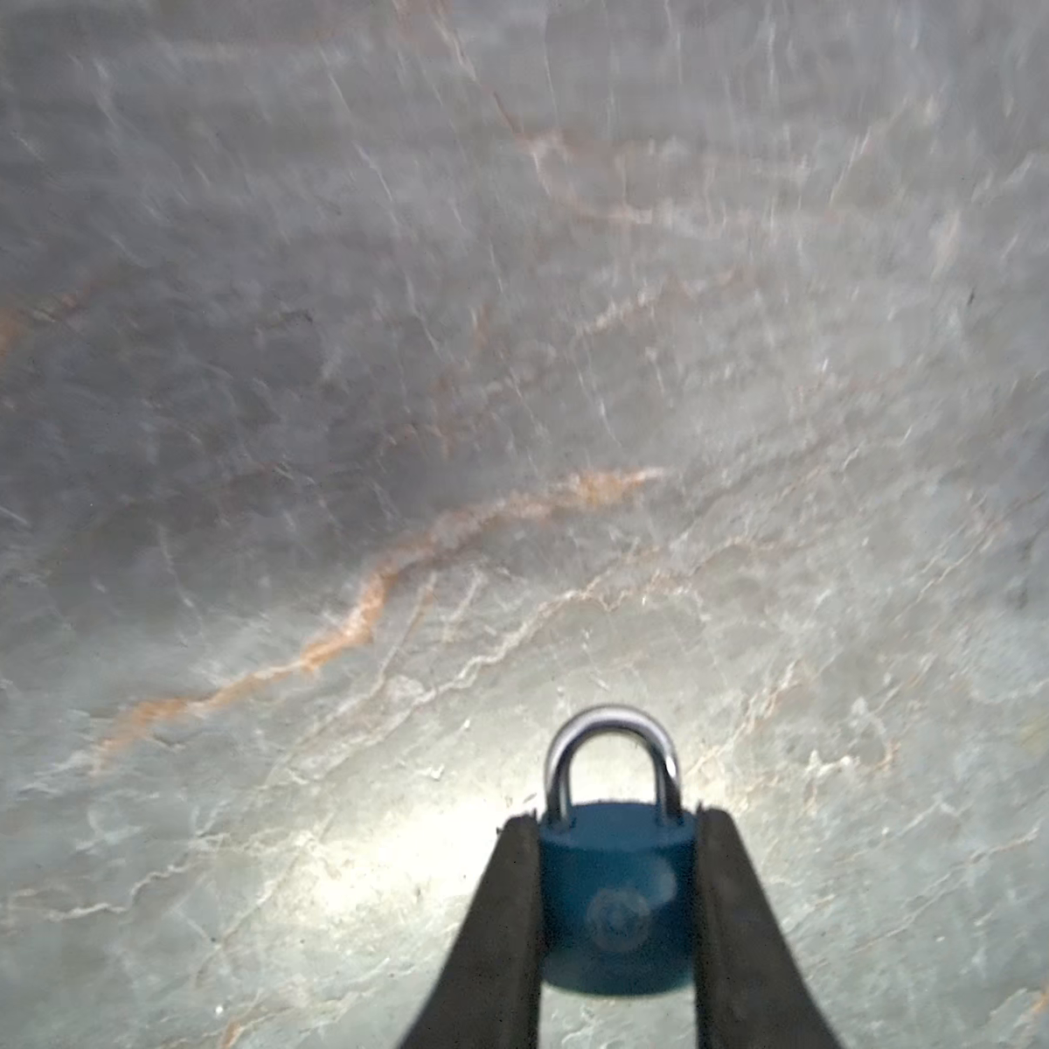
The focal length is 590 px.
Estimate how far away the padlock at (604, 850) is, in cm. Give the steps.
Actual span ≈ 2.2 cm
Endpoints: (540, 850), (693, 850)
Span in pixels = 693 - 540 = 153 px
Distance from the camera = focal length × actual span / span in pixels = 590 × 2.2 / 153 = 8.5 cm
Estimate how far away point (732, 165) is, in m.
0.203
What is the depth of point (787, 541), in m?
0.210
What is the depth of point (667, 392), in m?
0.198
